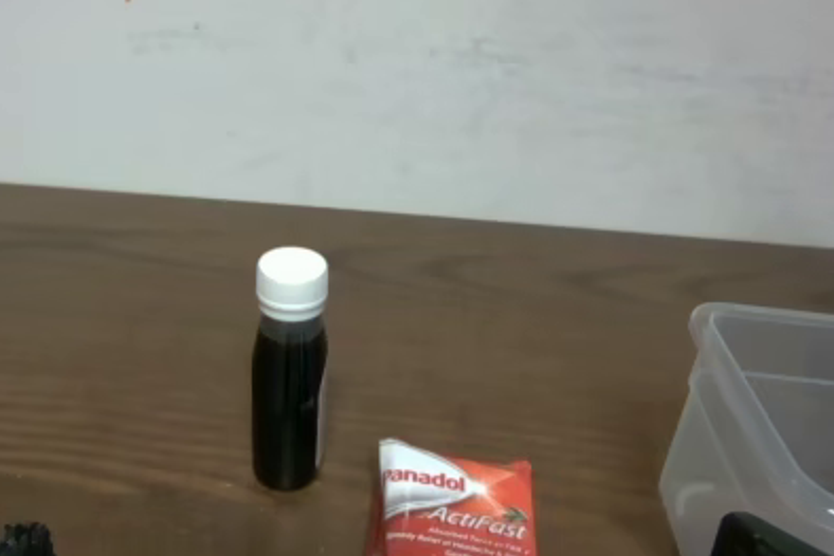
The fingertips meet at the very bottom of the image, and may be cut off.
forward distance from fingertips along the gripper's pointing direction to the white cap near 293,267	19 cm
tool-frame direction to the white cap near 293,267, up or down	down
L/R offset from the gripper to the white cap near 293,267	3 cm left
